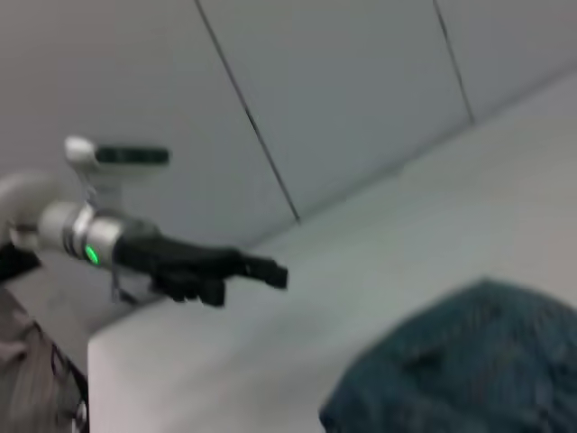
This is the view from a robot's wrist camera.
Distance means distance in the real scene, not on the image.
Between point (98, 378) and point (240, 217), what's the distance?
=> approximately 0.334 m
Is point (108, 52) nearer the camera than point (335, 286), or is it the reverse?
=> point (335, 286)
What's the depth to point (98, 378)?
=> approximately 0.723 m
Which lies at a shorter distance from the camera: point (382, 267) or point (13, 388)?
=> point (382, 267)
